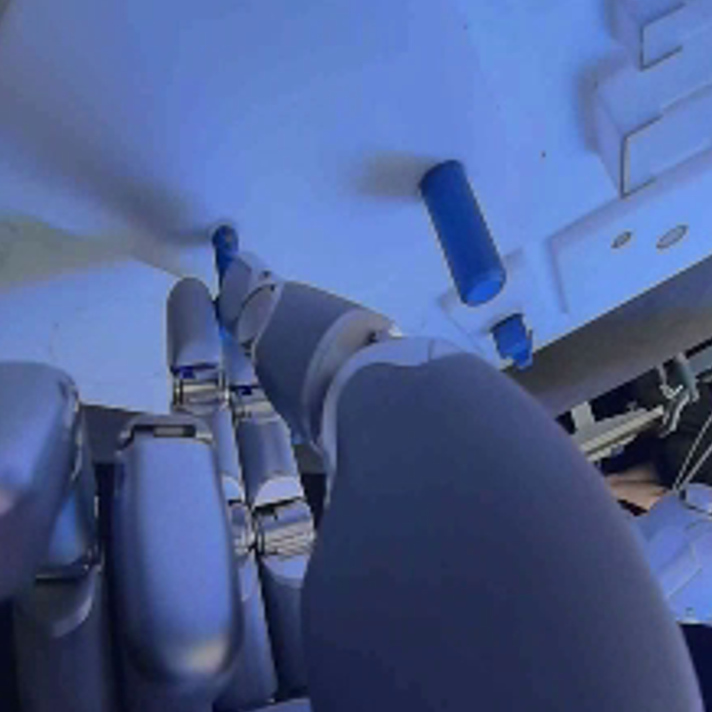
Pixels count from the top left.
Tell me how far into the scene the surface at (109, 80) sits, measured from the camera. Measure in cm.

Around 8.8 cm

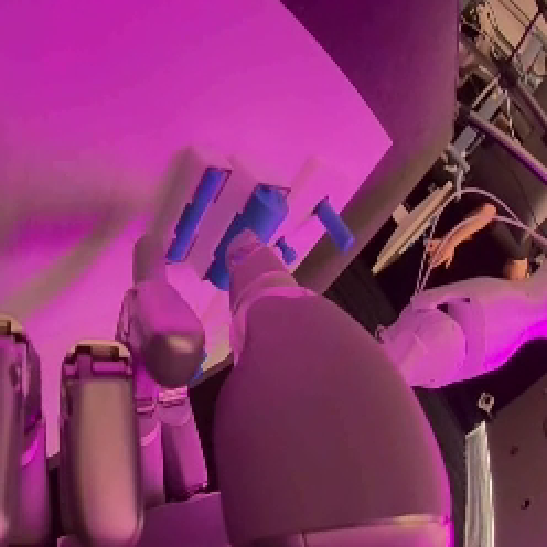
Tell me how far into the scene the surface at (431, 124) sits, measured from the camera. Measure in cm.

Around 42.0 cm

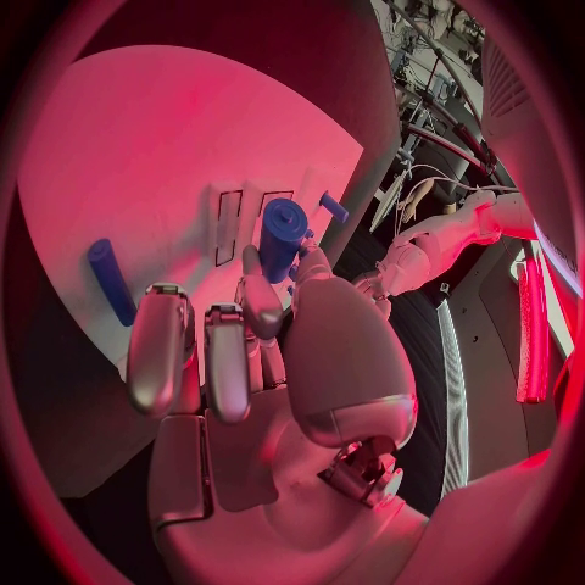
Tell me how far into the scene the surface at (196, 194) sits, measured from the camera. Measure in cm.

Around 9.1 cm

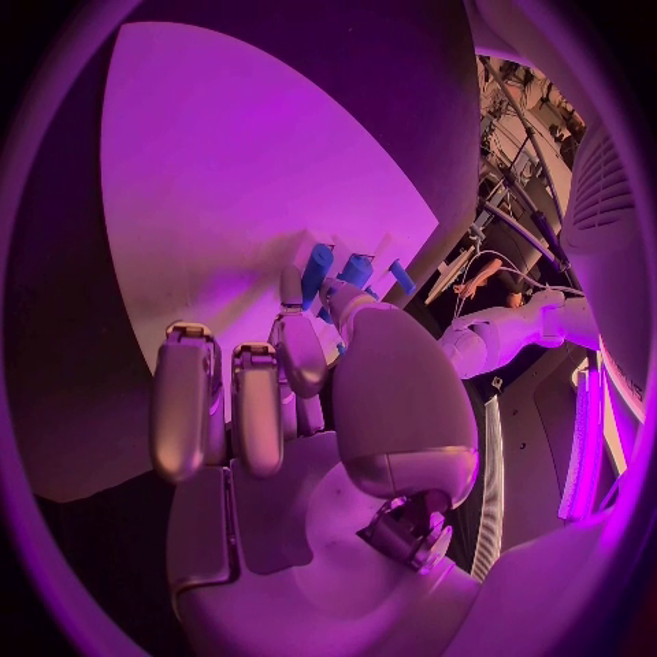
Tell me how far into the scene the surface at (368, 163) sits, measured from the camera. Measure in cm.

Around 10.7 cm

